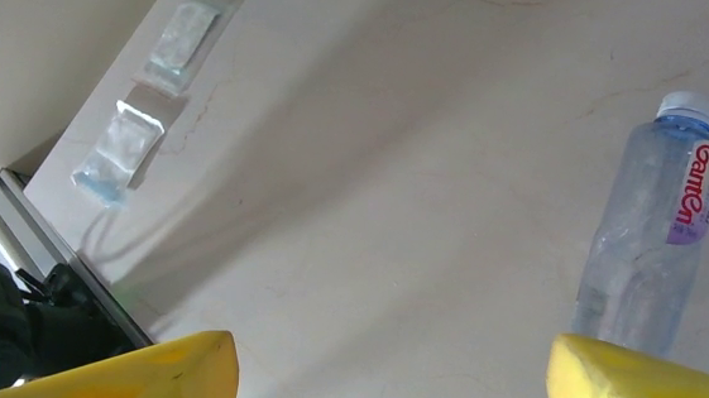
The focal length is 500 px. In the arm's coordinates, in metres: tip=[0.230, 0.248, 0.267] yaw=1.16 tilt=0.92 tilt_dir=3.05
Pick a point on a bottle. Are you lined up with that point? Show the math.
Bottle: pixel (642, 264)
Where the gripper would land if lowered vertically: (542, 378)
Offset right in the image ≈ 0.064 m
Offset up in the image ≈ 0.056 m
Image right, in the arm's axes = (cos(yaw), sin(yaw)) = (cos(1.16), sin(1.16)) = (0.399, 0.917)
Image up, in the arm's axes = (-sin(yaw), cos(yaw)) = (-0.917, 0.399)
Move = offset right × image right + offset up × image up = 0.064 × (0.399, 0.917) + 0.056 × (-0.917, 0.399) = (-0.026, 0.081) m
New position = tip + move = (0.230, 0.248) + (-0.026, 0.081) = (0.204, 0.329) m
Length of the move = √((-0.026)² + 0.081²) = 0.085 m
Lined up (within 0.02 m)? 0.085 ≥ 0.02, so no
